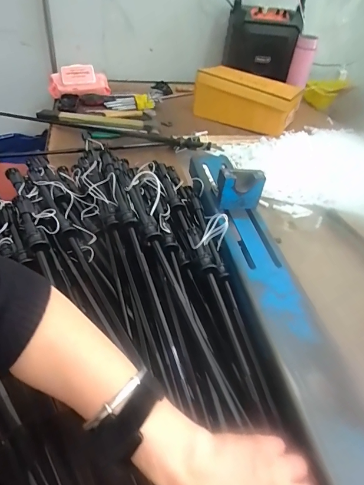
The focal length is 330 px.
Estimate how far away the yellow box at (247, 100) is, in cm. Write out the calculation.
Opposite edges: (194, 84), (295, 112)
Real size ≈ 30.3 cm
Apparent size = √((295 - 194)² + (112 - 84)²) = 105 px
Depth = focal length × real size / apparent size = 330 × 30.3 / 105 = 95.2 cm
